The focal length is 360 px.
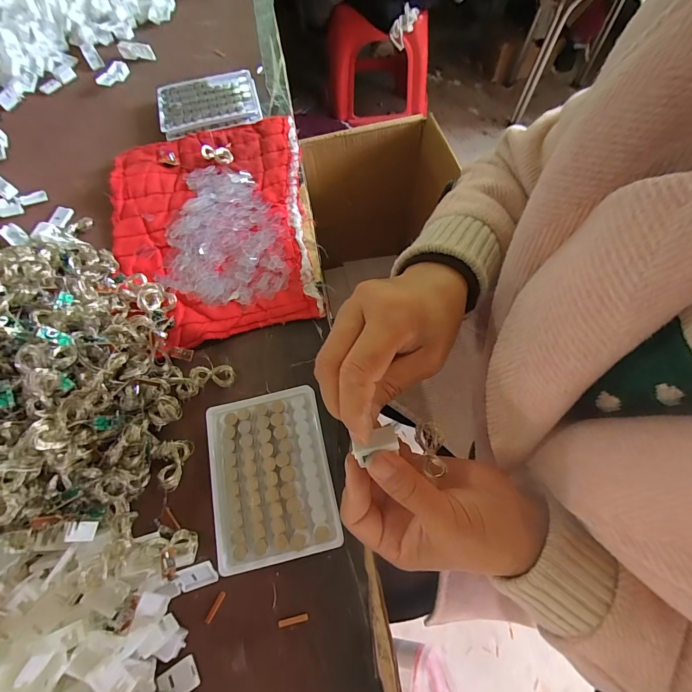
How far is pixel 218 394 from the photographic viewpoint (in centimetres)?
33.5

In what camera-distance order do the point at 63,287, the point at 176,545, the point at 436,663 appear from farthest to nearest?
the point at 436,663 → the point at 63,287 → the point at 176,545

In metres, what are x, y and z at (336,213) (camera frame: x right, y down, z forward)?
(-0.028, -0.369, 0.988)

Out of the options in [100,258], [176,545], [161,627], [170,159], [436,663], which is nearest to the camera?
[161,627]

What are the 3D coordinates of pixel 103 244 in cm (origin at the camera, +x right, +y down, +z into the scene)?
(-27.6, -11.6, 40.5)

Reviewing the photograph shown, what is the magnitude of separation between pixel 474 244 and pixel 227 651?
34.8 centimetres

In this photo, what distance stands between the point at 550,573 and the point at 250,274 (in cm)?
35.0

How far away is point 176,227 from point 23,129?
33.6 cm

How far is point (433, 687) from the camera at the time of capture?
52.7cm

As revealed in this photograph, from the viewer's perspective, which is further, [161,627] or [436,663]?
[436,663]

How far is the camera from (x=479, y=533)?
19.7 cm

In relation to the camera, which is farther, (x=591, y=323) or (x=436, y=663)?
(x=436, y=663)

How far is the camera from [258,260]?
1.267 feet

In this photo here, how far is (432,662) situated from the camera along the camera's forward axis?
0.534 metres

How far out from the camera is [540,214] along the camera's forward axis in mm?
212

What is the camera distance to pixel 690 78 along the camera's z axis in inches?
6.17

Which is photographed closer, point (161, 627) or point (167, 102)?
point (161, 627)

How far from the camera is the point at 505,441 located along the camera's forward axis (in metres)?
0.236

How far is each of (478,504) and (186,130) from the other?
0.538m

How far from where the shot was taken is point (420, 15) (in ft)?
3.348

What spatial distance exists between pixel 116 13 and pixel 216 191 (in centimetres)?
45.8

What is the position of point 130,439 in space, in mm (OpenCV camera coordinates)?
(-168, 73, 277)

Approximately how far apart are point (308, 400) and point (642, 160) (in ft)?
0.889
